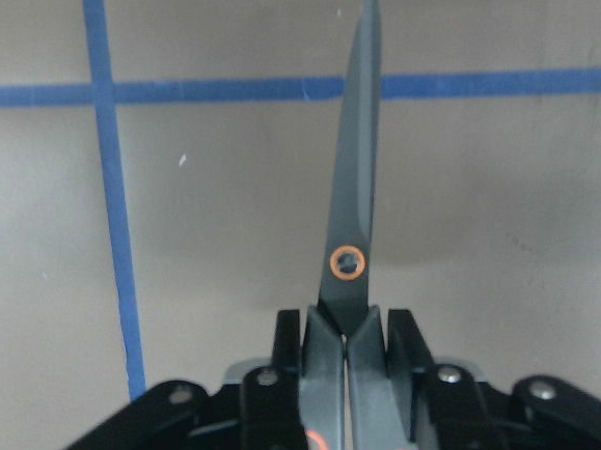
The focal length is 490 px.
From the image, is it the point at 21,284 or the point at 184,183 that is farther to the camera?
the point at 21,284

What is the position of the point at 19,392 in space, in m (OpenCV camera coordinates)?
(-0.150, 0.090, 0.263)

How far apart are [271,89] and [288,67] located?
0.038 ft

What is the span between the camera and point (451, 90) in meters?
0.202

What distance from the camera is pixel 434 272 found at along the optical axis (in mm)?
219

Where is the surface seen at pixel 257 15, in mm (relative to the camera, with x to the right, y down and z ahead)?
(-18, -88, 203)

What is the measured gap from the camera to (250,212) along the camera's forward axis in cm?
22.2

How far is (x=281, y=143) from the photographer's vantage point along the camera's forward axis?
21.4 cm

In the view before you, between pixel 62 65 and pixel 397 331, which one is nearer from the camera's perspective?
pixel 397 331

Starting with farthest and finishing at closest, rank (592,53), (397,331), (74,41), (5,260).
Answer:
1. (5,260)
2. (74,41)
3. (592,53)
4. (397,331)

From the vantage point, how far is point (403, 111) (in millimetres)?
205

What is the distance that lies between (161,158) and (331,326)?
11.8cm

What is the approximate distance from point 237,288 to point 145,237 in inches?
1.94

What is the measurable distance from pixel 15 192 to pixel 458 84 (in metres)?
0.211

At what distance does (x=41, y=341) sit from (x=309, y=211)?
157 millimetres

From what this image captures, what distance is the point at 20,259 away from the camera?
0.802 feet

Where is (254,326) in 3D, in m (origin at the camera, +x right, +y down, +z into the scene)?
(-0.022, 0.049, 0.235)

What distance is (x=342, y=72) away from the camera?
0.207 m

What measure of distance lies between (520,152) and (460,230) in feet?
0.136

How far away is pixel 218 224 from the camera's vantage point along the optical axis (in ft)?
0.741

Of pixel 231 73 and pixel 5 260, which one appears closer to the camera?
pixel 231 73

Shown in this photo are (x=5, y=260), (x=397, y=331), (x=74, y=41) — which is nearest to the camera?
(x=397, y=331)

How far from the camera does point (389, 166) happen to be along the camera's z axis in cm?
21.1
